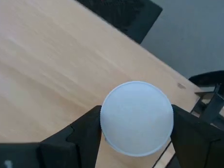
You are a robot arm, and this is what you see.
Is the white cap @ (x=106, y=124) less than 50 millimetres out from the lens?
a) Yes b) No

b

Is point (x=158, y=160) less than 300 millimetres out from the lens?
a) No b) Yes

b

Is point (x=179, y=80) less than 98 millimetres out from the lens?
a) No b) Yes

a

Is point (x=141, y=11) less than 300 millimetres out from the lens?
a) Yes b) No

b

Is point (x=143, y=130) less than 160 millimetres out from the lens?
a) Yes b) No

a

